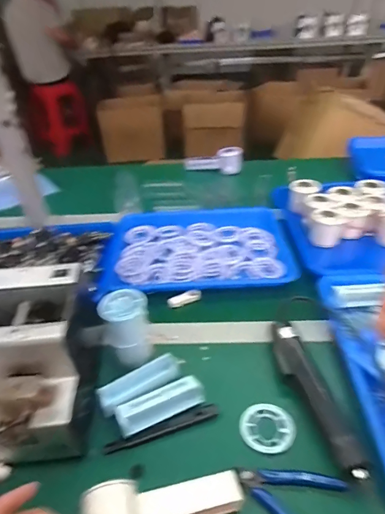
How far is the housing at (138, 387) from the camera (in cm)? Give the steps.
Edges: (99, 405), (181, 362)
Actual size: about 11.8 cm
Size in pixels = sqrt((181 - 99)^2 + (405 - 362)^2) = 93 px
Focal length: about 360 px
Distance from the camera = focal length * actual size / size in pixels = 360 * 11.8 / 93 = 45.7 cm
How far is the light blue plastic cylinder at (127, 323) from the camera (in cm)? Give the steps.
Edges: (116, 290), (141, 365)
Actual size: about 10.8 cm
Size in pixels = sqrt((141 - 116)^2 + (365 - 290)^2) = 79 px
Distance from the camera = focal length * actual size / size in pixels = 360 * 10.8 / 79 = 49.2 cm
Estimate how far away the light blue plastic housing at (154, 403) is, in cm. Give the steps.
Edges: (118, 424), (202, 385)
Actual size: about 11.4 cm
Size in pixels = sqrt((202 - 118)^2 + (424 - 385)^2) = 93 px
Distance from the camera = focal length * actual size / size in pixels = 360 * 11.4 / 93 = 44.1 cm
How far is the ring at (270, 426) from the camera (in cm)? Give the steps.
Edges: (239, 429), (296, 429)
Actual size: about 6.9 cm
Size in pixels = 296 - 239 = 57 px
Distance from the camera = focal length * actual size / size in pixels = 360 * 6.9 / 57 = 43.6 cm
